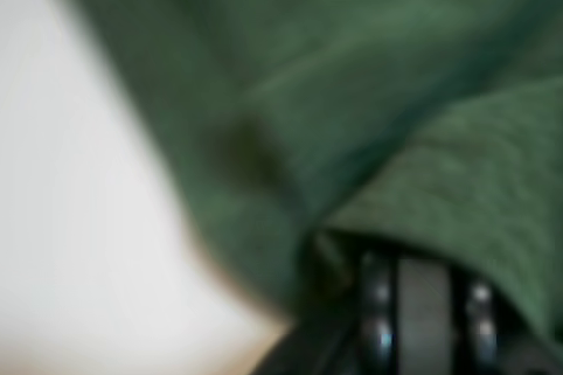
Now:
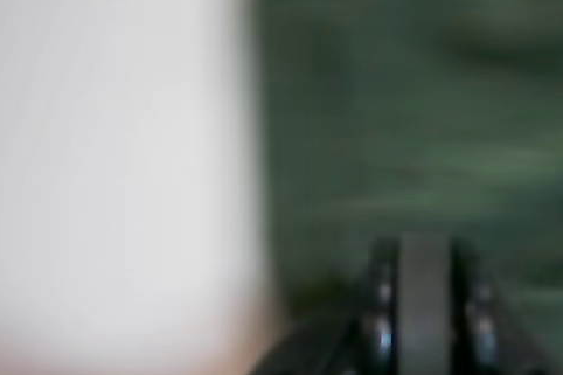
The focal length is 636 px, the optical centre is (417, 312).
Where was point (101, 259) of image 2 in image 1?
out of view
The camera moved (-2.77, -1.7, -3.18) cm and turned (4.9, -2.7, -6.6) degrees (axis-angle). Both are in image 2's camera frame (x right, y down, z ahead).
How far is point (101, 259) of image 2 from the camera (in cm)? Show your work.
In image 1: out of view, so can't triangulate
Estimated depth: about 17.6 cm
